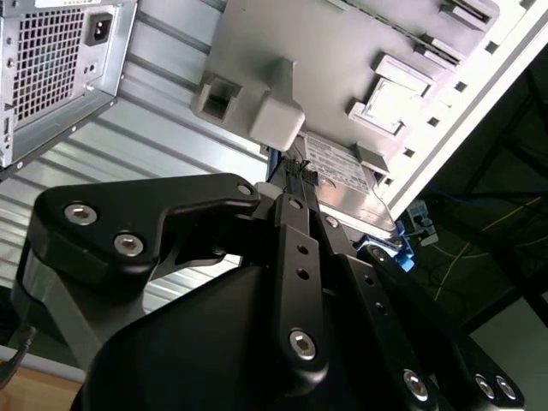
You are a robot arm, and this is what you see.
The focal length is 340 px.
Input: The point at [22, 114] is it farther from camera than the point at [311, 283]?
Output: Yes.
Input: The point at [313, 251] is it farther from camera than the point at [108, 211]?
Output: Yes.
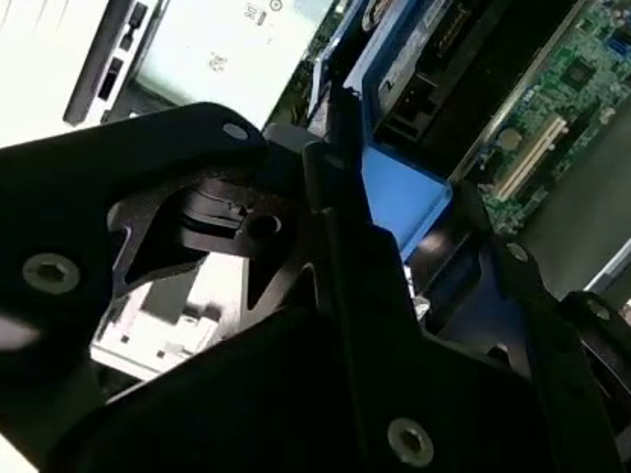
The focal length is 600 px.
Input: The point at [157, 98] is it farther from camera than the point at [525, 3]?
Output: Yes.
Input: The point at [193, 390] is it farther from camera than the point at [52, 108]?
Output: No.
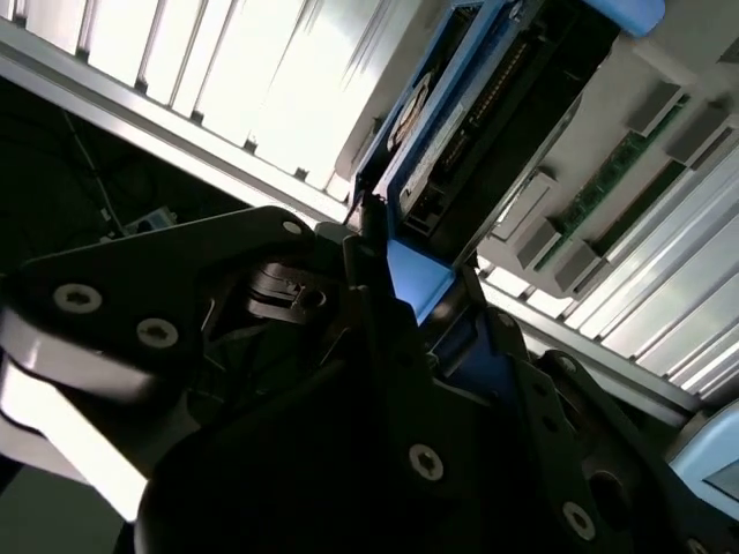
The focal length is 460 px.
Input: The point at [247, 119] is it farther from camera than the point at [154, 162]?
Output: No.
Input: The point at [340, 257] is it farther from camera than the point at [155, 276]?
Output: Yes.
